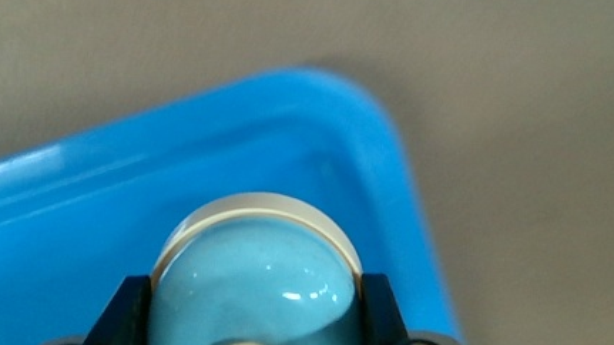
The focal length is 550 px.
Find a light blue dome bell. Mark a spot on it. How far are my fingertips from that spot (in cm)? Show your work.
Where the fingertips would meet: pixel (254, 298), depth ≈ 16.4 cm
Light blue dome bell: pixel (255, 271), depth ≈ 13.4 cm
Forward = object depth - fingertip depth = 13.4 - 16.4 = -3.0 cm
Right of the fingertips ≈ 0.2 cm
Down from the fingertips ≈ -1.8 cm
Total distance = √(forward² + right² + down²) = √((-3.0)² + 0.2² + (-1.8)²) = 3.5 cm
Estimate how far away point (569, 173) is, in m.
0.217
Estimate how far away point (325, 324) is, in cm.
13.4
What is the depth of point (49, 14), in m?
0.202
